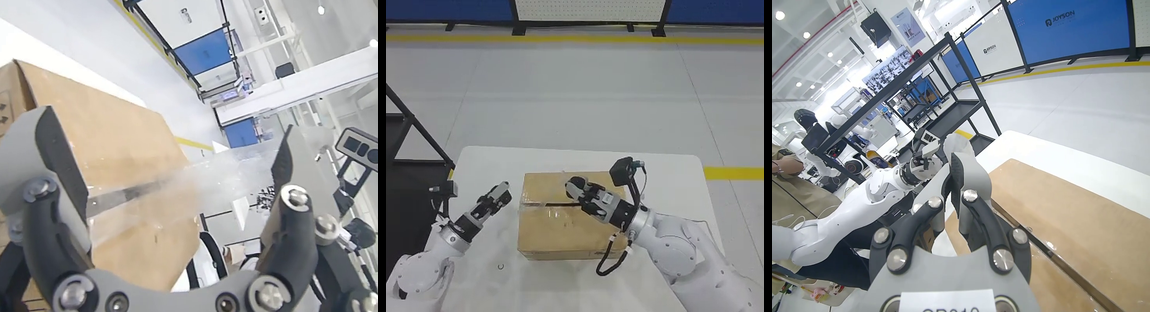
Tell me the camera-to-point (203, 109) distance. 5817 mm
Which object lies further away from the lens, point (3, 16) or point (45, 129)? point (3, 16)
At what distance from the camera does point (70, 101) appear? 229 mm
